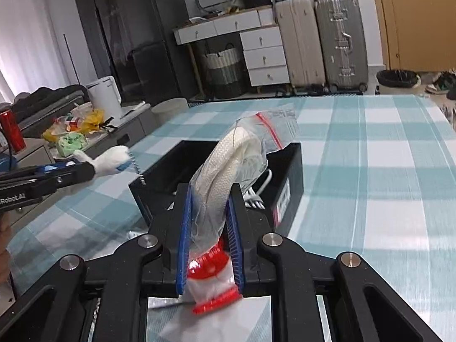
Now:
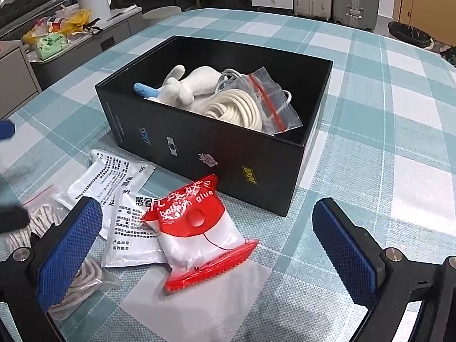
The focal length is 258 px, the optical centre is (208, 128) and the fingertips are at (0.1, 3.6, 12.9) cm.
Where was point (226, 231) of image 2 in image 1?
[229, 273]
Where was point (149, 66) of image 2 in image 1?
[168, 166]
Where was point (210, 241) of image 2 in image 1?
[220, 280]
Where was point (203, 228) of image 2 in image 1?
[215, 272]
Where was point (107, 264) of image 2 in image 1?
[151, 306]
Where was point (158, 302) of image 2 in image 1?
[187, 327]
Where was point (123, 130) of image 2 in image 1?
[152, 216]
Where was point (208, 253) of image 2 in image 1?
[219, 287]
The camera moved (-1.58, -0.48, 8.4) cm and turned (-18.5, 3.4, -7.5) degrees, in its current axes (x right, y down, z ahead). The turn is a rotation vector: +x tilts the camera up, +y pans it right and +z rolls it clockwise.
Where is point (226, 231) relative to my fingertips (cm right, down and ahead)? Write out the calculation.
In image 1: (229, 273)
Lens distortion: too large to triangulate
Estimated depth ~ 14.7 cm
Right of the camera ~ 1.1 cm
Down from the camera ~ 6.2 cm
Offset = (right, down, depth) - fingertips = (1.1, 6.2, 14.7) - (0.1, 3.6, 12.9) = (1.0, 2.6, 1.8) cm
If I closed now, would that point be between the fingertips? no
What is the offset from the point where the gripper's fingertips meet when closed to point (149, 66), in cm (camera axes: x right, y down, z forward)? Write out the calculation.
In image 1: (168, 166)
Lens distortion: small
Without the rotation = (168, 166) rotated by (18.5, -3.4, 7.5) degrees = (152, 75)
Disparity in y = 75 - 66 = 9 px, too small to triangulate
Estimated depth ~ 25.4 cm
Right of the camera ~ -6.0 cm
Down from the camera ~ -6.4 cm
Offset = (right, down, depth) - fingertips = (-6.0, -6.4, 25.4) - (0.1, 3.6, 12.9) = (-6.1, -10.0, 12.5) cm
If I closed now, would that point be between the fingertips? no
